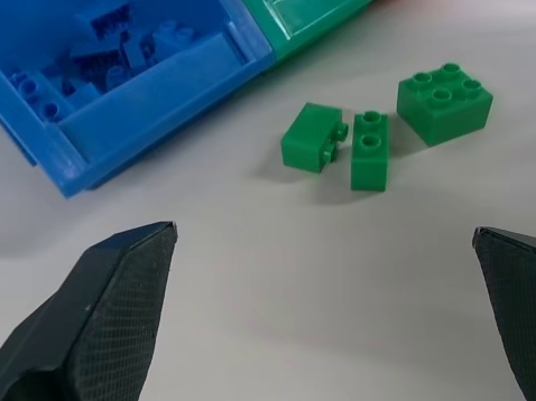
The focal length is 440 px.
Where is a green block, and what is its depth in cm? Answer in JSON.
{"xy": [445, 104], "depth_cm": 20.6}
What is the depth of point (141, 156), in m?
0.235
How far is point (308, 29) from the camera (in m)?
0.244
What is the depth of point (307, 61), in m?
0.273
